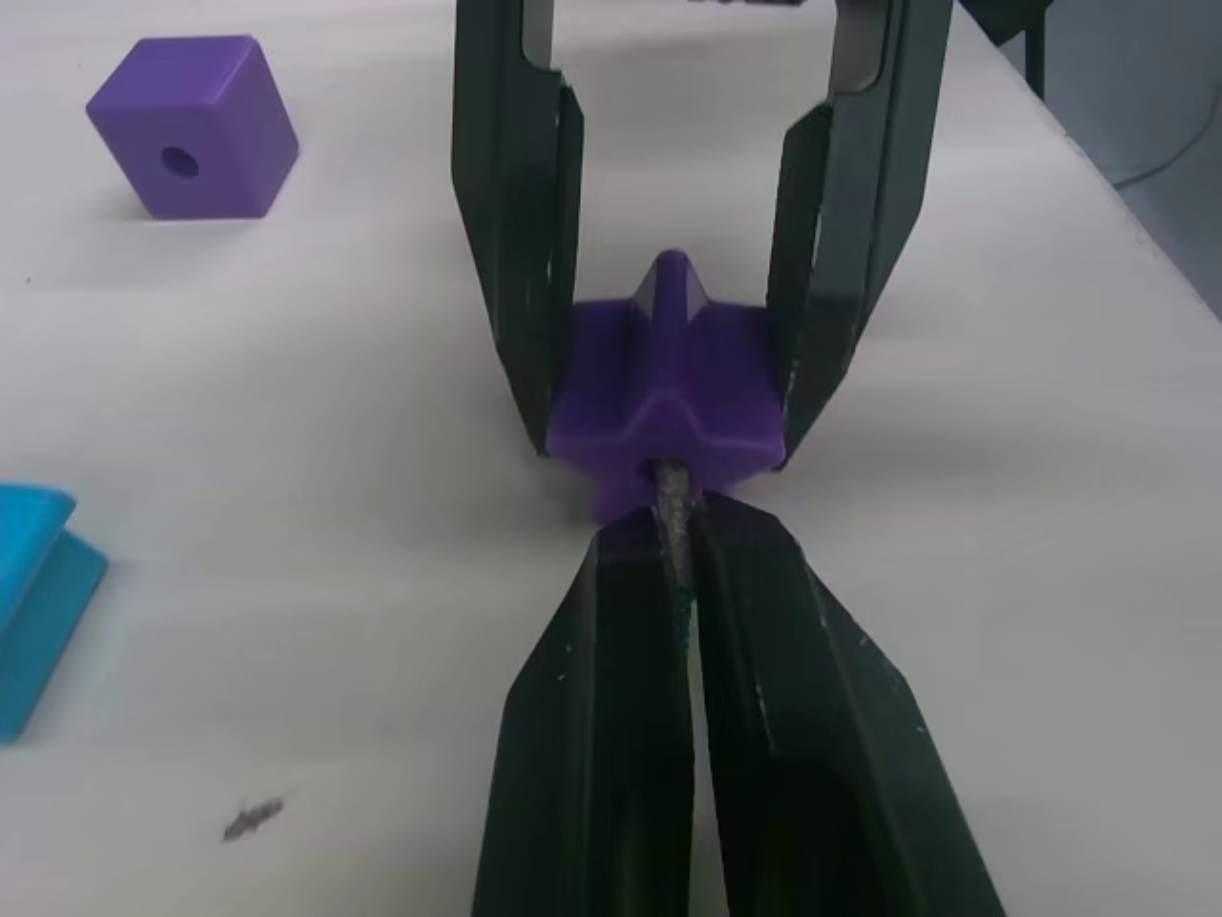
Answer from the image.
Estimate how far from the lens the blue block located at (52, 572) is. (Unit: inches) Close to 3.9 in.
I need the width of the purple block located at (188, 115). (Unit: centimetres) I'd estimate 3.9 cm.
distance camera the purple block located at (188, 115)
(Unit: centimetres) It's 14.5 cm away.
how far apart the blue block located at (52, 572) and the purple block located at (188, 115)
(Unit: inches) ~3.7 in
